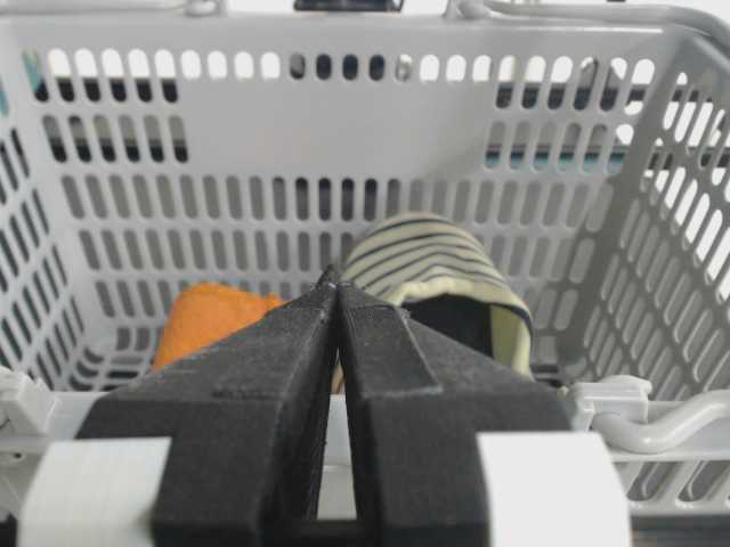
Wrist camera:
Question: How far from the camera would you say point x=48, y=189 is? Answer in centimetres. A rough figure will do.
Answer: The depth is 49 cm.

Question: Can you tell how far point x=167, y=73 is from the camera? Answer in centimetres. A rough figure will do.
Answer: Estimated at 46 cm.

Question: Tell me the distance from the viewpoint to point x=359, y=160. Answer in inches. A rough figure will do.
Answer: Looks like 19 in.

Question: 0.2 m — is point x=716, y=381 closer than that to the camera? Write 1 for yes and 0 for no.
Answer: 0

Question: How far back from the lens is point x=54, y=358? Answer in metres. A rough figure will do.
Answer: Approximately 0.53 m.

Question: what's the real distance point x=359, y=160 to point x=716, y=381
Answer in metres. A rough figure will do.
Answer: 0.25 m

